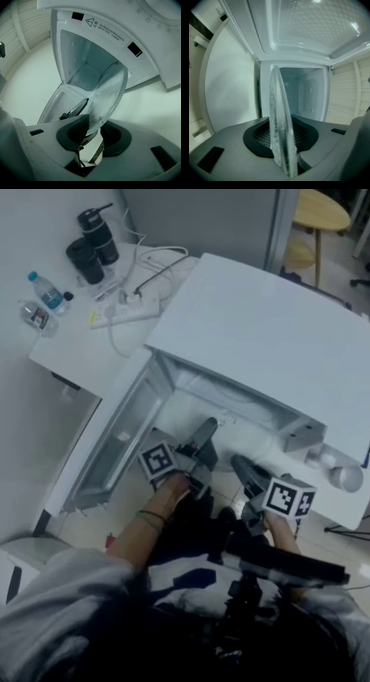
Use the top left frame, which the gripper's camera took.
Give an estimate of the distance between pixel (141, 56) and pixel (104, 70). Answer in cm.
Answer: Approx. 37.9 cm.
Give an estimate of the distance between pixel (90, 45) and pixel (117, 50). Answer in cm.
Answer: Approx. 30.5 cm.
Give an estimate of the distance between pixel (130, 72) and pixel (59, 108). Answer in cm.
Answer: Approx. 34.6 cm.
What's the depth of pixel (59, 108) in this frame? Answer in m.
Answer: Approx. 0.278 m.
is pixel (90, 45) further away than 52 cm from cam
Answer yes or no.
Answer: No.
